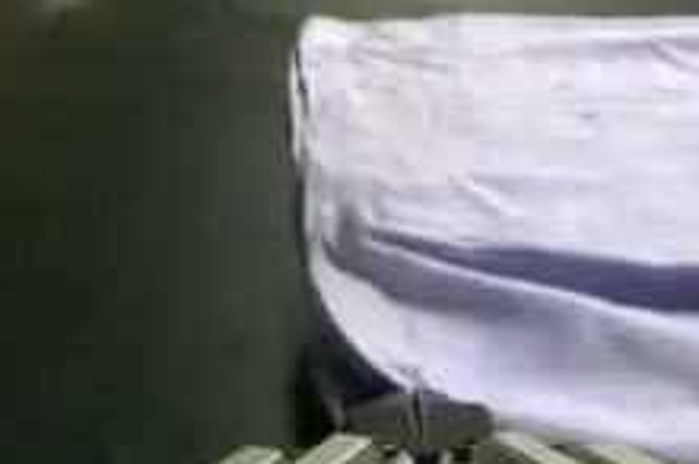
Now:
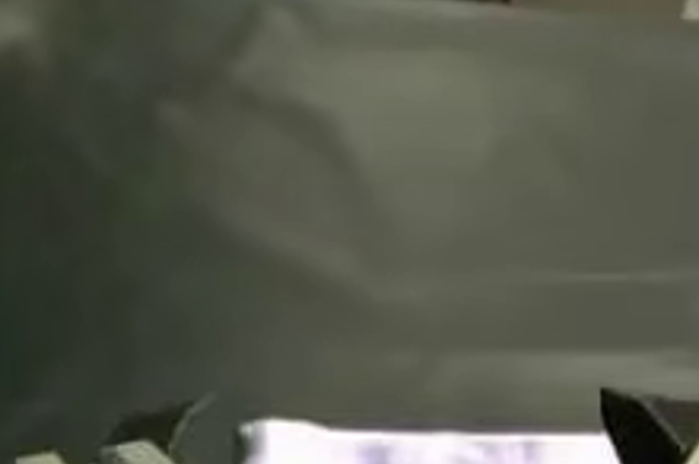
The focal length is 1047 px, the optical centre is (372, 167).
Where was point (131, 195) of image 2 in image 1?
[154, 67]
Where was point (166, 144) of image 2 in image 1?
[179, 43]
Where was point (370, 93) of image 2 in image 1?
[330, 8]
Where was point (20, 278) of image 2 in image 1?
[78, 108]
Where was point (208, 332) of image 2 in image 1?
[209, 121]
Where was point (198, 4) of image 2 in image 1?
out of view
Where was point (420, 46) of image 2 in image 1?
out of view
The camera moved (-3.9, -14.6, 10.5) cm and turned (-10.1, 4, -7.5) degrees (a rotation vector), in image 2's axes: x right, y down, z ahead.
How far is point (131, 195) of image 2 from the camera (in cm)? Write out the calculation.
Same point in image 1: (154, 67)
Lens distortion: small
Corrected for the turn = (154, 67) rotated by (10.1, -4, 7.5) degrees = (95, -162)
Disparity in y = -162 - 195 = -357 px
Pixels from centre = -162 - 167 = -329 px
Depth = (focal length * move down - pixels from centre * move ahead) / disparity = (1047 * (-14.6) - (-329) * 10.5) / (-357) = (-15286.2 - (-3454.5)) / (-357) = -11831.7 / (-357) = 33.1 cm
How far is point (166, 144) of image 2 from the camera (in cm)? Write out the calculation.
Same point in image 1: (179, 43)
Lens distortion: small
Corrected for the turn = (179, 43) rotated by (10.1, -4, 7.5) degrees = (124, -184)
Disparity in y = -184 - 144 = -328 px
Pixels from centre = -184 - 167 = -351 px
Depth = (focal length * move down - pixels from centre * move ahead) / disparity = (1047 * (-14.6) - (-351) * 10.5) / (-328) = (-15286.2 - (-3685.5)) / (-328) = -11600.7 / (-328) = 35.4 cm
